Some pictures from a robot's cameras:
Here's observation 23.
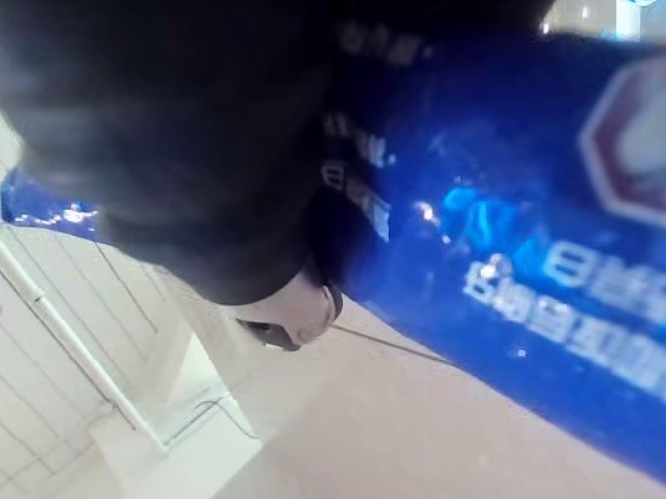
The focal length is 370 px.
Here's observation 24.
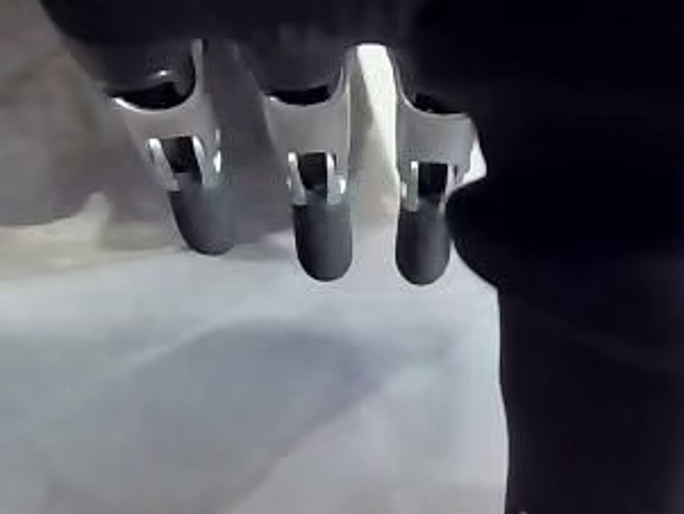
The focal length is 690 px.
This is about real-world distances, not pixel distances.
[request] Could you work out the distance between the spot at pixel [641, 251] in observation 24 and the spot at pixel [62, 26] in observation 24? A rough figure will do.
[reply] 3 inches
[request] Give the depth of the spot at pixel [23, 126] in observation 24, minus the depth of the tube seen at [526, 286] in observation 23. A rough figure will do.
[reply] 3 inches
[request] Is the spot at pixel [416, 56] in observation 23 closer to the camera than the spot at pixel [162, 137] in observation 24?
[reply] yes
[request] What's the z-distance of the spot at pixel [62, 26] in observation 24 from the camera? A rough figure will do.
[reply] 4 inches
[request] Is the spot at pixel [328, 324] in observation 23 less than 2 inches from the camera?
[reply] no
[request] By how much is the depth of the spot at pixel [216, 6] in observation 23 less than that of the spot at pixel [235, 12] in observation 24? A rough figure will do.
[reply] 1 inch
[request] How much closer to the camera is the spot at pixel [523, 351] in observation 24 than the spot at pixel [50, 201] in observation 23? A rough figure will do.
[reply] 2 inches
